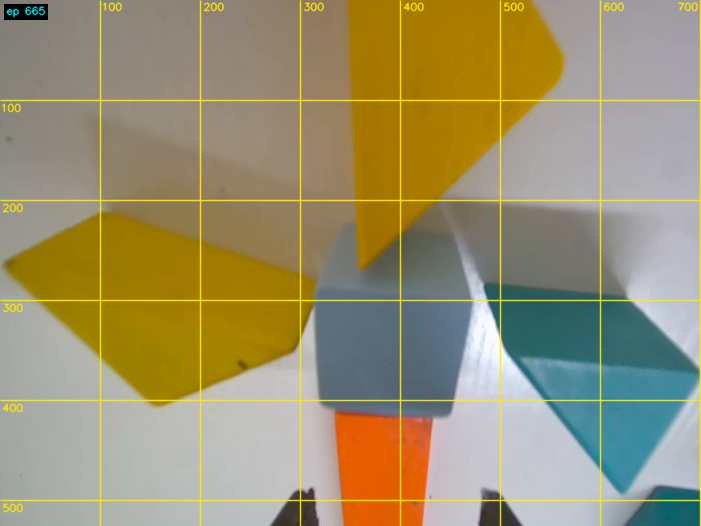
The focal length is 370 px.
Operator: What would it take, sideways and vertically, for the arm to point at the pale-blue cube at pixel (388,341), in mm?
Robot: 2 mm left and 49 mm up.
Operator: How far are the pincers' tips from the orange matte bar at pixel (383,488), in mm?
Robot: 28 mm.
